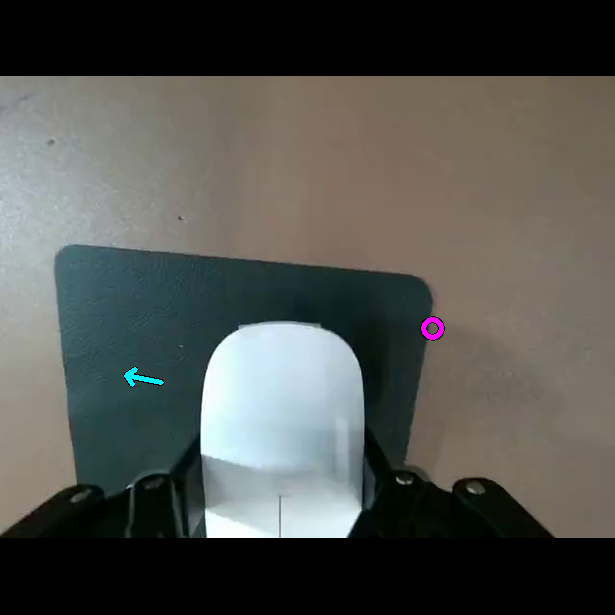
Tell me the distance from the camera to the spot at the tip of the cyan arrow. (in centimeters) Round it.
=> 17 centimetres
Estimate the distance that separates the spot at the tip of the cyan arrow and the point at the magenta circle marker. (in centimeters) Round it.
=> 14 centimetres
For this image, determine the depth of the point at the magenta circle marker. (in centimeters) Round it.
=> 15 centimetres
